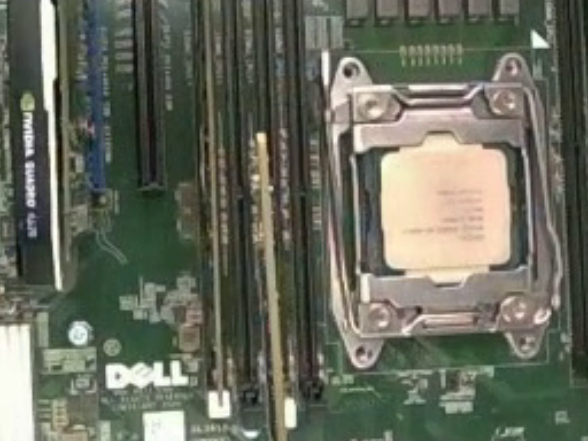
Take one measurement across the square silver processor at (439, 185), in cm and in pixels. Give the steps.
True span ≈ 8.2 cm
Endpoints: (434, 85), (448, 333)
Span in pixels = √((448 − 434)² + (333 − 85)²) = 248 px
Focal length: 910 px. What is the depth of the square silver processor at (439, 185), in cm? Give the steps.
Depth = focal length × true span ÷ span in pixels = 910 × 8.2 ÷ 248 = 30.1 cm
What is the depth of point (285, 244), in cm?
30.0
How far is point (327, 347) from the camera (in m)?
0.30
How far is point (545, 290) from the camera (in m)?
0.31
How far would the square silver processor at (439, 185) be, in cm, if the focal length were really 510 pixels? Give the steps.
Depth = focal length × true span ÷ span in pixels = 510 × 8.2 ÷ 248 = 16.9 cm
